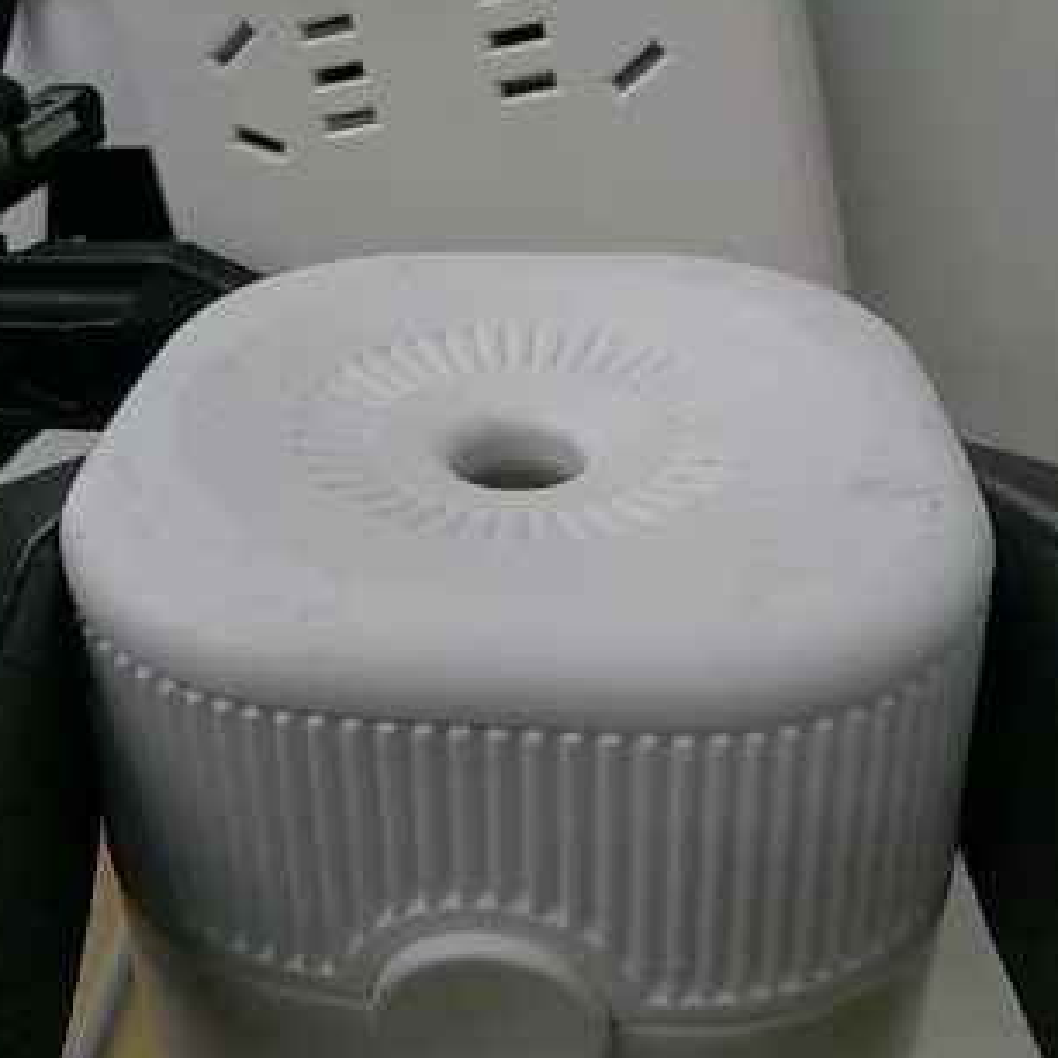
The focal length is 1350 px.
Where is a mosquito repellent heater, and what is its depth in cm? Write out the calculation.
Position in the image: (534, 596)
Endpoints: (101, 715), (969, 715)
Apparent span = 969 - 101 = 868 px
Real span ≈ 4.9 cm
Distance = focal length × real span / apparent span = 1350 × 4.9 / 868 = 7.6 cm
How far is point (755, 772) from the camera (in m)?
0.07
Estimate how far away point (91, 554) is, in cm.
7.8
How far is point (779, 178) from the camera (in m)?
0.15
